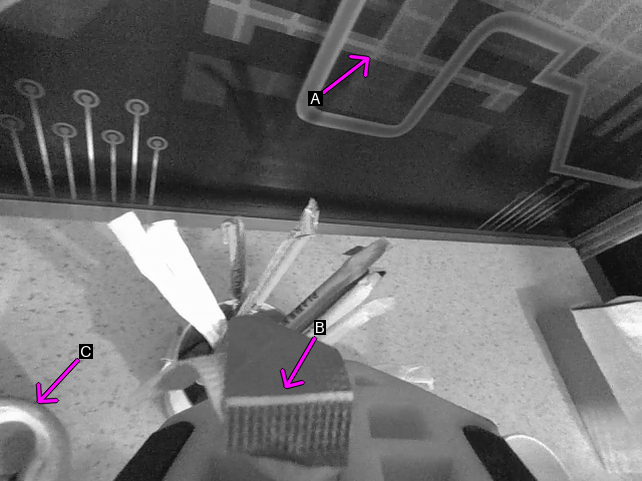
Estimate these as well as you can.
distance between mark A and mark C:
38 cm
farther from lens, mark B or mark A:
mark A
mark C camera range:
30 cm
